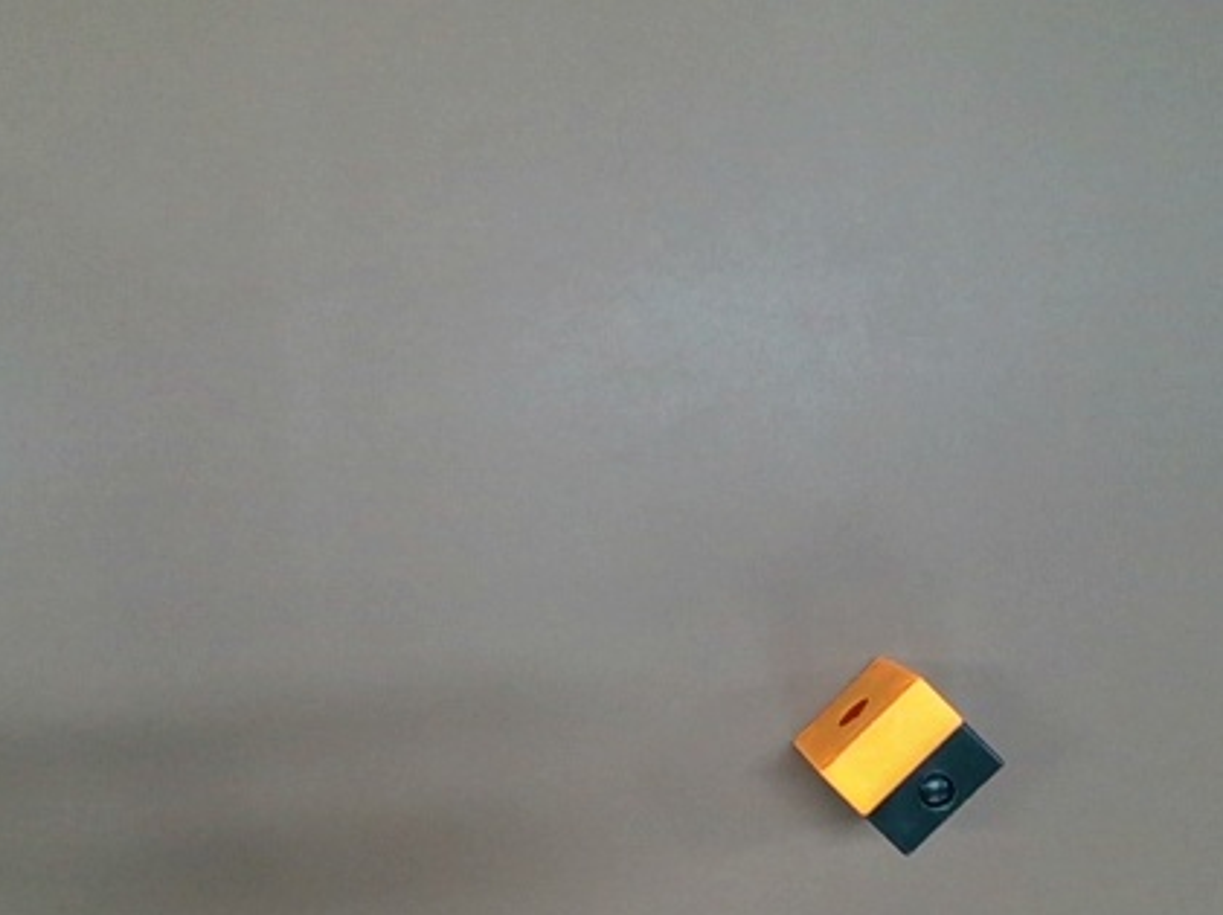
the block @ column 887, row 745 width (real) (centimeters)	9
